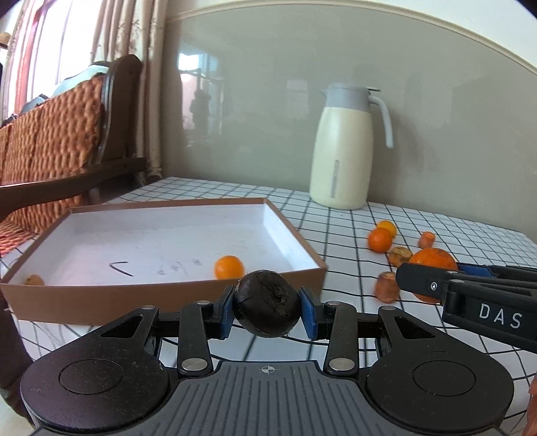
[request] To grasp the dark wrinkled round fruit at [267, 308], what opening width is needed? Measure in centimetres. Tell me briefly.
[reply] Close to 3.9 cm.
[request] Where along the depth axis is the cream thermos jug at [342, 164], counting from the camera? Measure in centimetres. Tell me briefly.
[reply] About 48.2 cm from the camera.
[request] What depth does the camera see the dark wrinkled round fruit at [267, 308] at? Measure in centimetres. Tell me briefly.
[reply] 12.5 cm or so.
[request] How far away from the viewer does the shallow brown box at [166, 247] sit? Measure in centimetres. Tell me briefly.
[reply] About 31.9 cm.
